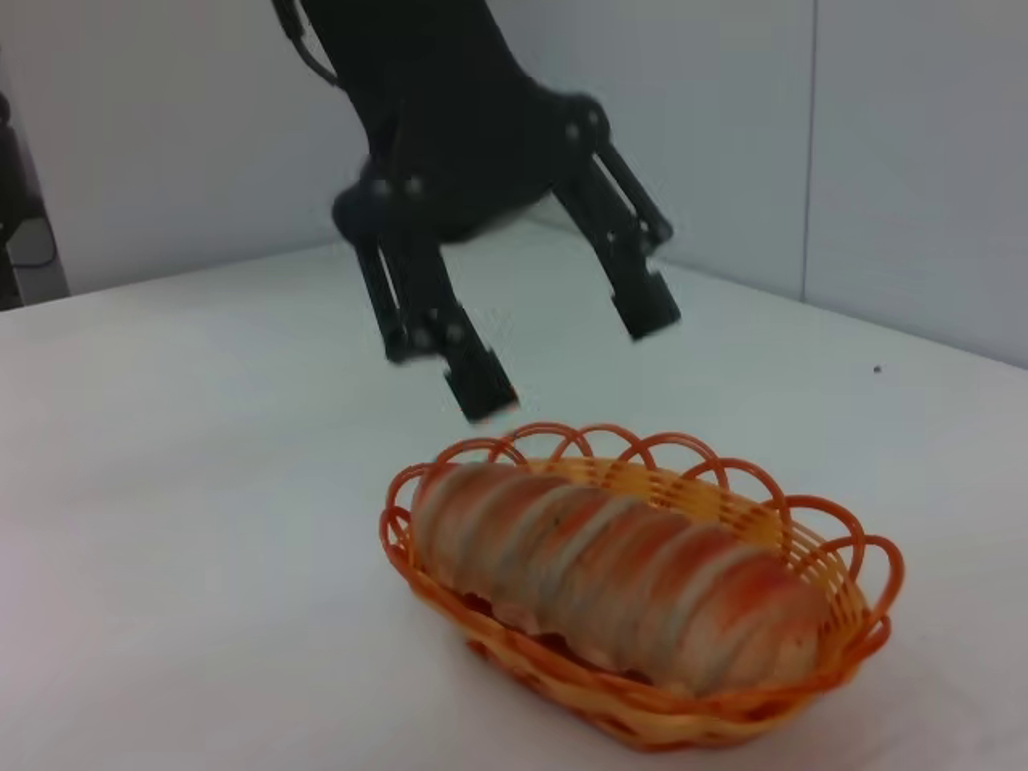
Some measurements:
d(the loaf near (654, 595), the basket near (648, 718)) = 3 cm
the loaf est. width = 5 cm
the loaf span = 13 cm
